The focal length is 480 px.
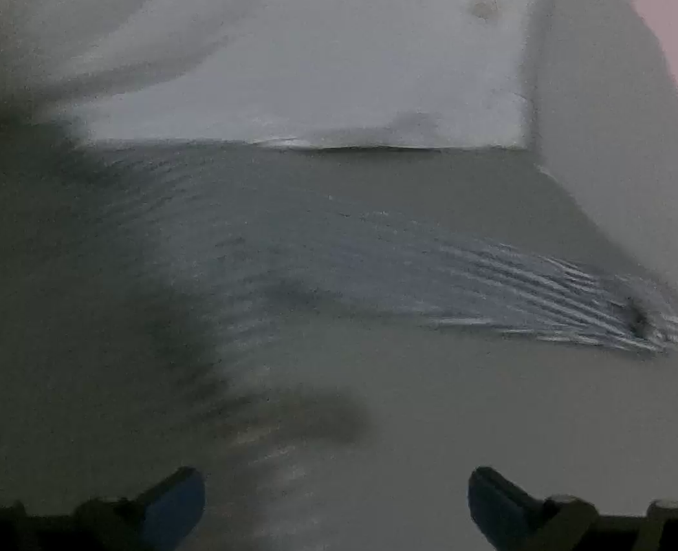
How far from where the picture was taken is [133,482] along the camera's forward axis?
0.576ft

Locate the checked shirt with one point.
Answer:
[27, 321]

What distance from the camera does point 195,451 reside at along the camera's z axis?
196 mm

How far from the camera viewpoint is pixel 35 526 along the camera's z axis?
69 millimetres

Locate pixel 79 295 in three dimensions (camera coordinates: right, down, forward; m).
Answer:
(-0.161, 0.007, 0.269)

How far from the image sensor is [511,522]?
0.095 metres

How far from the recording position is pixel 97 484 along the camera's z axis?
172 mm

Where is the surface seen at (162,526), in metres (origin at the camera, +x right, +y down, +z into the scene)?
(-0.041, 0.055, 0.093)

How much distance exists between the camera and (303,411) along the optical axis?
0.730ft

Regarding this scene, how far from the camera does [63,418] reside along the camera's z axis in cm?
19.6

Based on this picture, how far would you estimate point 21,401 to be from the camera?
19.8 centimetres
